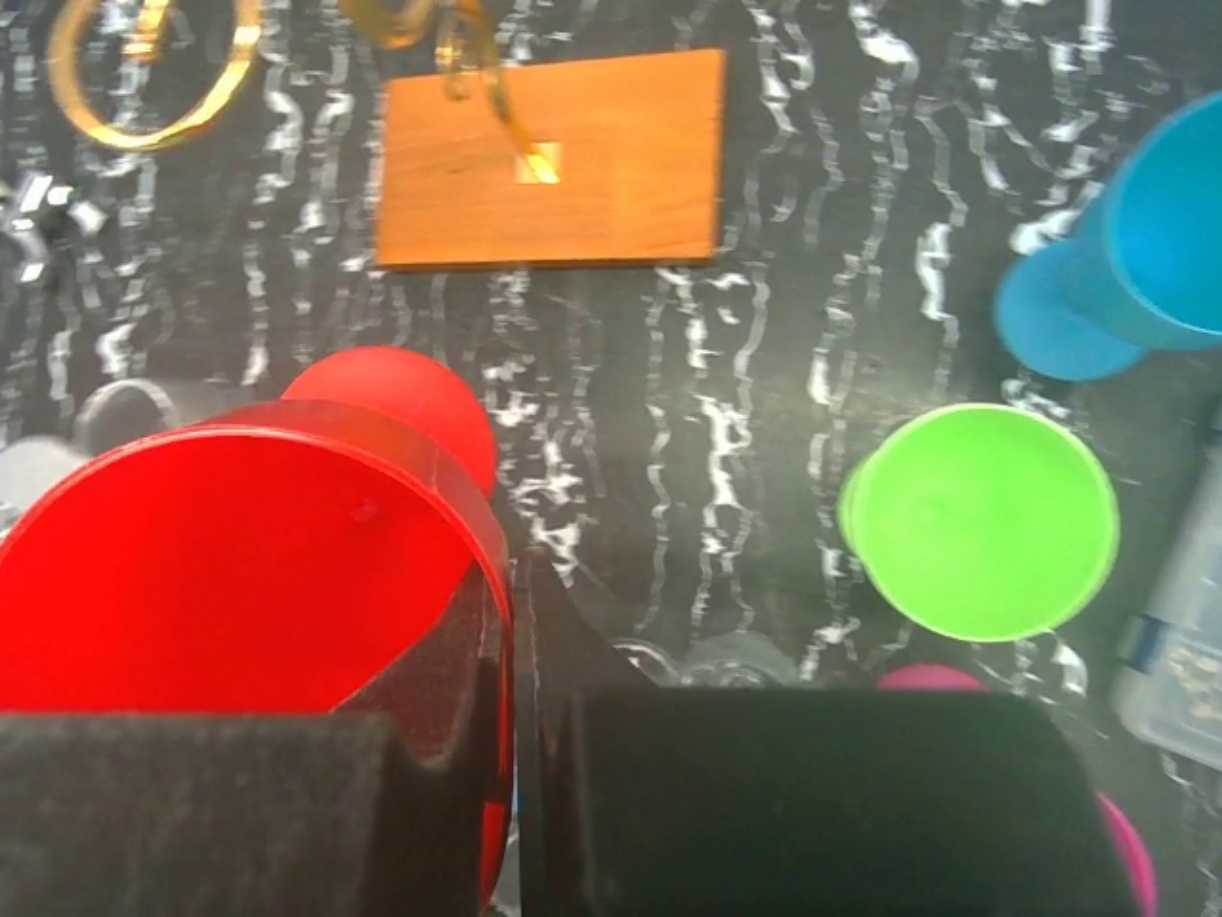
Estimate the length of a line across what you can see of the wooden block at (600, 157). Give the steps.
Physical size ≈ 20.8 cm
Endpoints: (385, 165), (719, 154)
Size in the image = √((719 − 385)² + (165 − 154)²) = 334 px
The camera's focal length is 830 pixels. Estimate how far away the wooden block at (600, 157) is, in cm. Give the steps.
Distance from the camera = focal length × physical size ÷ size in the image = 830 × 20.8 ÷ 334 = 51.7 cm
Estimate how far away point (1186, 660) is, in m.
0.37
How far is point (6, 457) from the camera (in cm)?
61.6
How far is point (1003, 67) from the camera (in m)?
0.44
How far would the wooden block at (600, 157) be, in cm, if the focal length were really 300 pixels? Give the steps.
Distance from the camera = focal length × physical size ÷ size in the image = 300 × 20.8 ÷ 334 = 18.7 cm
